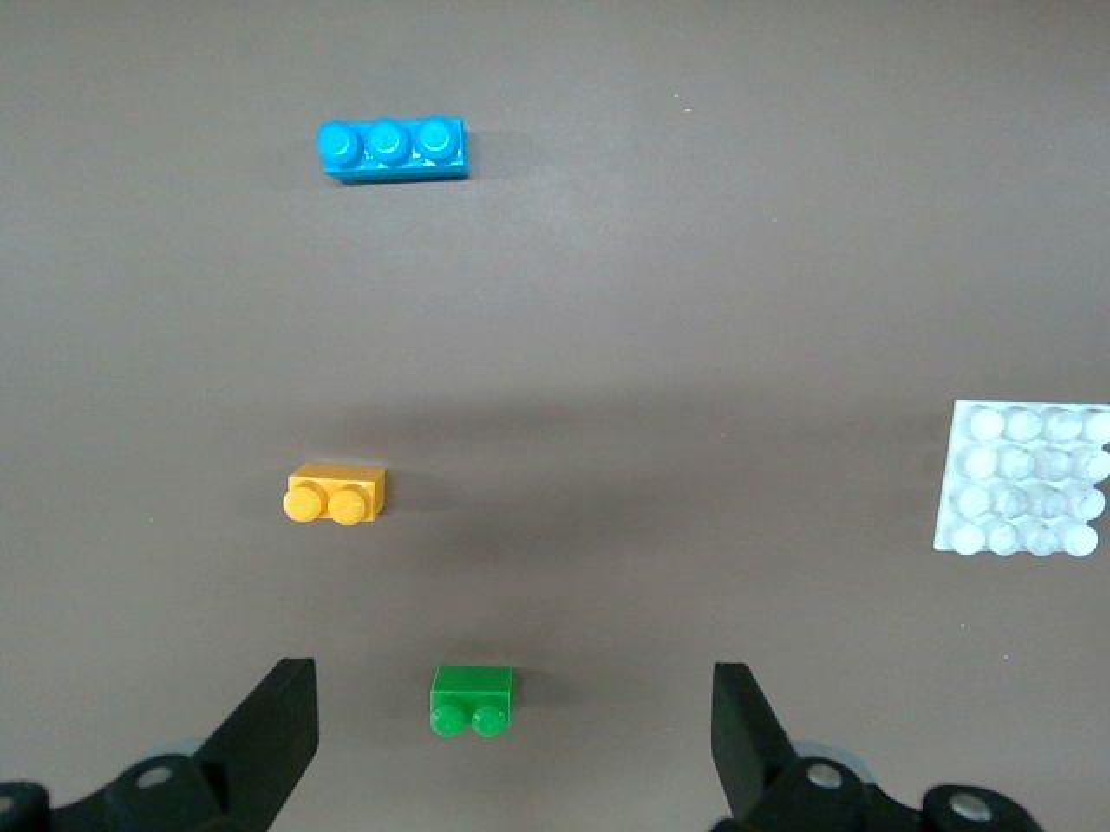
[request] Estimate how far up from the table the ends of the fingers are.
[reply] I'd estimate 364 millimeters.
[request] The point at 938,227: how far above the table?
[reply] Its height is 0 millimeters.
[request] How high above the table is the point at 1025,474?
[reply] Its height is 18 millimeters.
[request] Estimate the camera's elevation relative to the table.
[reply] The camera is at 513 millimeters.
